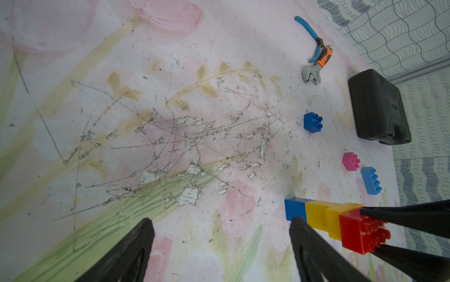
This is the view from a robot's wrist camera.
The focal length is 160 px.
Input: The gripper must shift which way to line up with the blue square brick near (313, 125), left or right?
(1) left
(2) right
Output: 2
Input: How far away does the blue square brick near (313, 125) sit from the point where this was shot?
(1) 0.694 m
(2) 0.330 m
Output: 2
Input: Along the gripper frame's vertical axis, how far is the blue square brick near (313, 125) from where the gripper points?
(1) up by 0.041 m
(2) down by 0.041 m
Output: 2
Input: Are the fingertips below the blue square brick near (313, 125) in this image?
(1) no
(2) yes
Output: 2
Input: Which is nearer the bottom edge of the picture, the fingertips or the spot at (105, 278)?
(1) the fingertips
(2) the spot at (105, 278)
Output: 2
